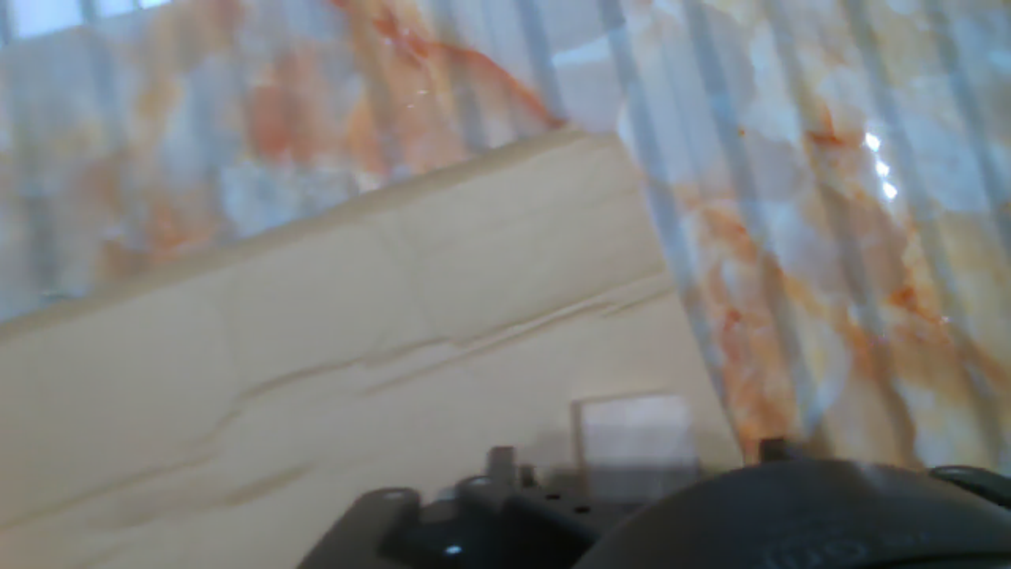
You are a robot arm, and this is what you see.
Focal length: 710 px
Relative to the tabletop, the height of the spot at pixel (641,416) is 5.7cm.
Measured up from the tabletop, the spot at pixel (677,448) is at 5.6cm.
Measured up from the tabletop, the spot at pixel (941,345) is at 0.0cm.
